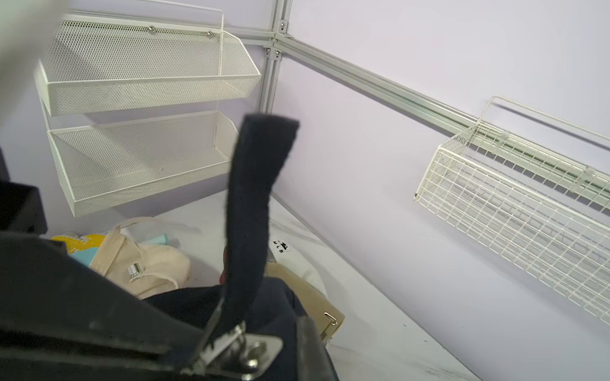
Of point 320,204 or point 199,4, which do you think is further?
point 320,204

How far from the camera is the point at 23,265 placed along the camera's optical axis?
65mm

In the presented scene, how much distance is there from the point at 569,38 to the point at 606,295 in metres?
0.34

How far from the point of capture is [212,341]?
3.04 inches

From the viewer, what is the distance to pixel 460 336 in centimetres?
58.9

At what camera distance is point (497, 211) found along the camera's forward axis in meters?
0.48

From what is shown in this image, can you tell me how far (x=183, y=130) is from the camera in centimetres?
61.4

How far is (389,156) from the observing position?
584mm

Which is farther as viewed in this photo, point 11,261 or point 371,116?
point 371,116

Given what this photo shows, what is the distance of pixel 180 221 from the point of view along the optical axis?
0.67 metres

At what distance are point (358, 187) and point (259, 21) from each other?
1.410ft

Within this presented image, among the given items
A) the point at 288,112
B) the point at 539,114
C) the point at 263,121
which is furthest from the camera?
the point at 288,112

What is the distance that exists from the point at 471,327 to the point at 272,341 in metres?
0.63

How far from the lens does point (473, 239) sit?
20.56 inches

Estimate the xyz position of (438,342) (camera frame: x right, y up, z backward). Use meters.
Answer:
(0.280, -0.298, -0.630)

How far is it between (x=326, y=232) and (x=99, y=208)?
51.0cm

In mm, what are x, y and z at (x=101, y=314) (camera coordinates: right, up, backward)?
(-52, -30, -72)
